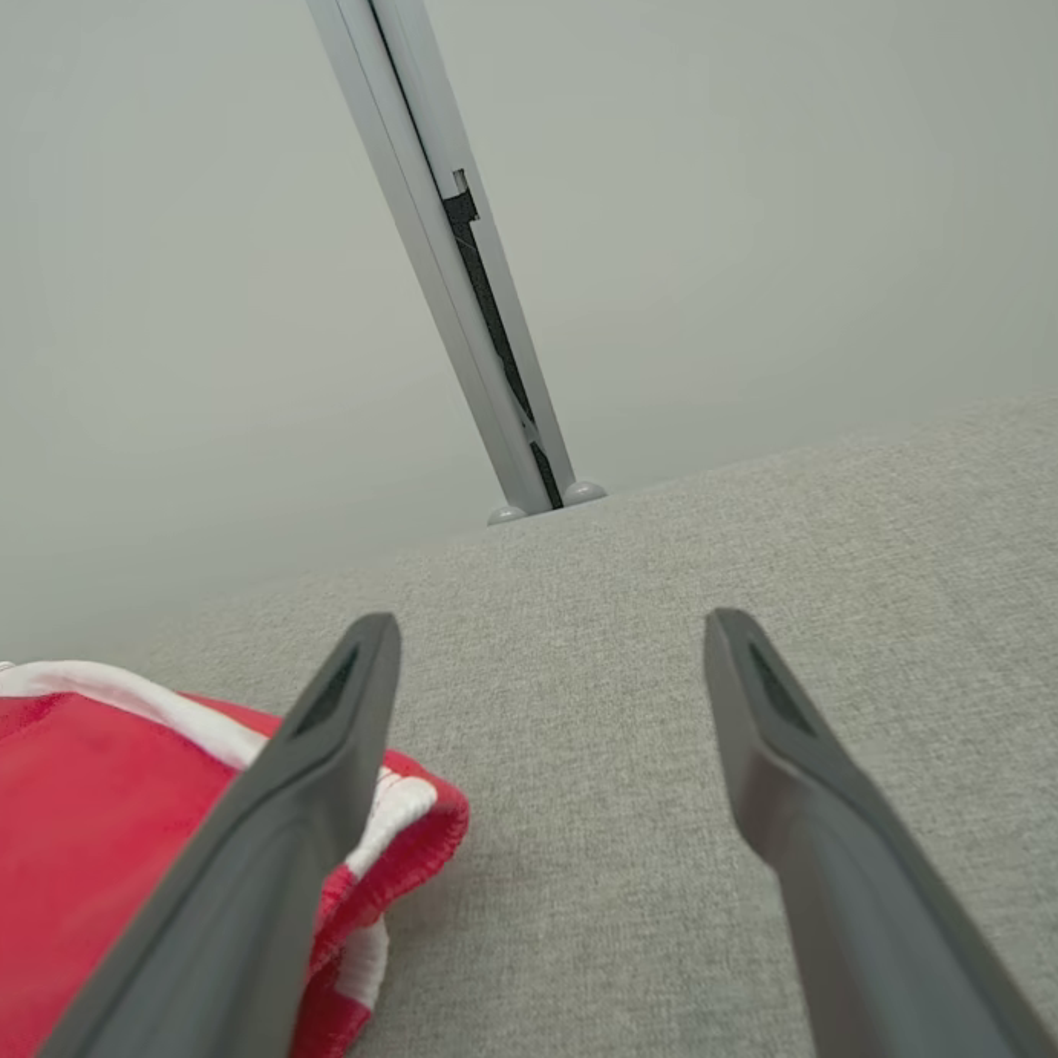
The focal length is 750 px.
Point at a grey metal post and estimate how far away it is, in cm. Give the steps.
Position in the image: (458, 261)
Edges: (403, 242), (492, 210)
Span in the image = √((492 - 403)² + (242 - 210)²) = 95 px
Real span ≈ 7.1 cm
Depth = focal length × real span / span in the image = 750 × 7.1 / 95 = 56.1 cm
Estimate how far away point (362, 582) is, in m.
0.360
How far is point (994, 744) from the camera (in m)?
0.176
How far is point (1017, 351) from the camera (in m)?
0.588
